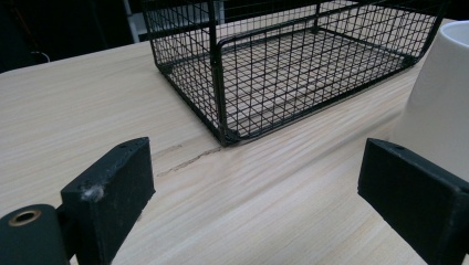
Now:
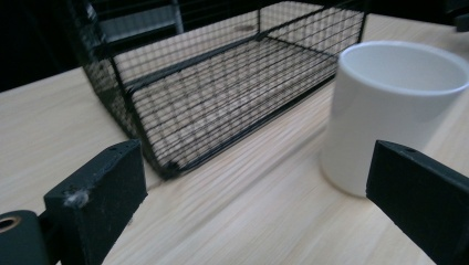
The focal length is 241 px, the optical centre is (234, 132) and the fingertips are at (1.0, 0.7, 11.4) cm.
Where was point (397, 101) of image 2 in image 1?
out of view
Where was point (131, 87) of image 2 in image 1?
[222, 39]
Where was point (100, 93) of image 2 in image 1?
[161, 64]
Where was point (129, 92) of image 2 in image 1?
[220, 43]
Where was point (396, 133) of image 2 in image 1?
out of view
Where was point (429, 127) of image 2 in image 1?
out of view
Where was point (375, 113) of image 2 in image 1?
out of view
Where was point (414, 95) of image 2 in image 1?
out of view
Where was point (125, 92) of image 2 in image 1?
[216, 43]
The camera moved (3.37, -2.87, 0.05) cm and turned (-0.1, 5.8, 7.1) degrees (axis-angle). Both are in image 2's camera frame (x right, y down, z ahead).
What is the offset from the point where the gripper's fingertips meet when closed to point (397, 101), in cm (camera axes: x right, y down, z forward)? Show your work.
Match in image 1: out of view, so can't triangulate
Depth by eye ≈ 12.8 cm
Right of the camera ≈ 8.8 cm
Down from the camera ≈ -1.7 cm
From the fingertips = (right, down, depth) - fingertips = (8.8, -1.7, 12.8) - (1.0, 0.7, 11.4) = (7.8, -2.4, 1.4) cm
Would closing now pinch that exact spot? no
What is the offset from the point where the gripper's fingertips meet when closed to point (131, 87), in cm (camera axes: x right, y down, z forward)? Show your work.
Match in image 1: (222, 39)
Lens distortion: small
Without the rotation = (222, 39) rotated by (0.1, -5.8, -7.1) degrees = (186, 41)
Shift in x = 186 - 131 = 55 px
Pixels from centre = 186 - 234 = -48 px
Depth = (focal length * move right - pixels from centre * move ahead) / shift = (241 * 3.37 - (-48) * 0.05) / 55 = (812.17 - (-2.4)) / 55 = 814.57 / 55 = 14.8 cm
Right of the camera = (x - centre x) * depth / focal length = (131 - 234) * 14.8 / 241 = -6.3 cm
Down from the camera = (y - centre y) * depth / focal length = (87 - 132) * 14.8 / 241 = -2.8 cm
From the fingertips = (right, down, depth) - fingertips = (-6.3, -2.8, 14.8) - (1.0, 0.7, 11.4) = (-7.3, -3.5, 3.4) cm
Would closing now pinch that exact spot? no
